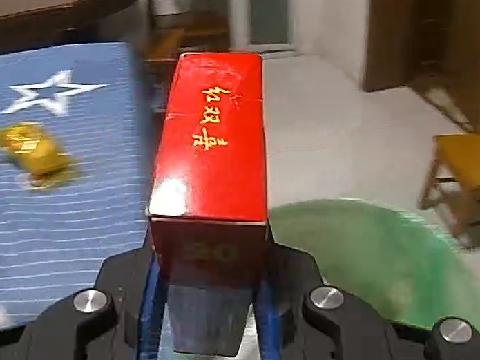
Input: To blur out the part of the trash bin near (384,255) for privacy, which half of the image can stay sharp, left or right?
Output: left
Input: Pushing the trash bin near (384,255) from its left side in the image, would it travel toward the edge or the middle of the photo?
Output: the edge
